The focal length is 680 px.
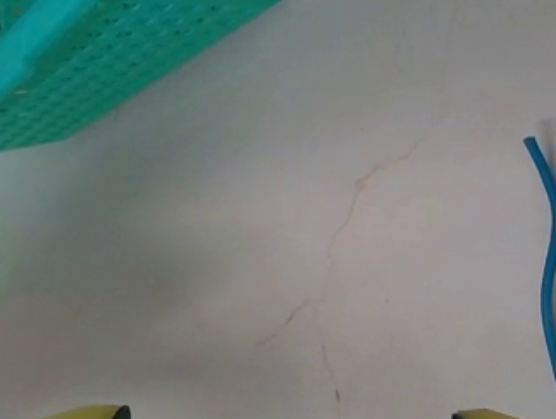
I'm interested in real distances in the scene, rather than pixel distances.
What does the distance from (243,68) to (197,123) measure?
36mm

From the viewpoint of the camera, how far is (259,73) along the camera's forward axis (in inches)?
10.84

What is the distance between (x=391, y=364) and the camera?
0.227 meters

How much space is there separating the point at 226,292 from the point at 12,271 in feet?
0.677

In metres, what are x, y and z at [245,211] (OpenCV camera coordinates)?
(-0.013, 0.001, 0.280)

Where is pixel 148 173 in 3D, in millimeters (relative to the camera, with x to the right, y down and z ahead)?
(-62, -18, 328)

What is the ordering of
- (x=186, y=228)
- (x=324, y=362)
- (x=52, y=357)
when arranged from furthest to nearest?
(x=52, y=357)
(x=186, y=228)
(x=324, y=362)

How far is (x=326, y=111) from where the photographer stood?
0.250 metres

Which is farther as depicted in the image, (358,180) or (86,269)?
(86,269)

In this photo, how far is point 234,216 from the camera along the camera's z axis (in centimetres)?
28.4

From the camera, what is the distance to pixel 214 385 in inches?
11.48

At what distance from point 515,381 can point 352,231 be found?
2.93 inches

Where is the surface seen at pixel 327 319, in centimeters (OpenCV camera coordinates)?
(1.8, 4.0, 24.8)

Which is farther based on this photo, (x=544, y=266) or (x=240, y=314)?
(x=240, y=314)

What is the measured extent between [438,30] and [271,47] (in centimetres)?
7.7

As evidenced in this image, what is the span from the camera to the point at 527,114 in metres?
0.196

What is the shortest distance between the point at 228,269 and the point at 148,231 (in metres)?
0.060

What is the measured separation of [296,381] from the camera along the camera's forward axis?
25.7 centimetres

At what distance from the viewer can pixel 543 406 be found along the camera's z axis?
191 mm

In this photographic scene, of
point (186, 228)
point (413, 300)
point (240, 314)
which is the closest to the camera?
point (413, 300)

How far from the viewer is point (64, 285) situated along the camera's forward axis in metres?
0.385

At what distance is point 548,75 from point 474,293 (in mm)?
68
